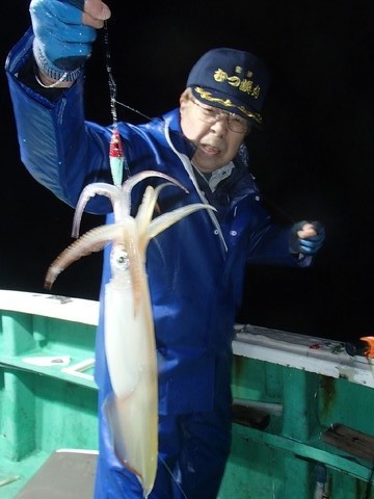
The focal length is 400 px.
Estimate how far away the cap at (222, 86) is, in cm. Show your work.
Edges: (193, 66), (265, 97)
Physical span ≈ 18.2 cm
Span in the image = √((265 − 193)² + (97 − 66)²) = 78 px
Depth = focal length × physical span / span in the image = 400 × 18.2 / 78 = 93.3 cm
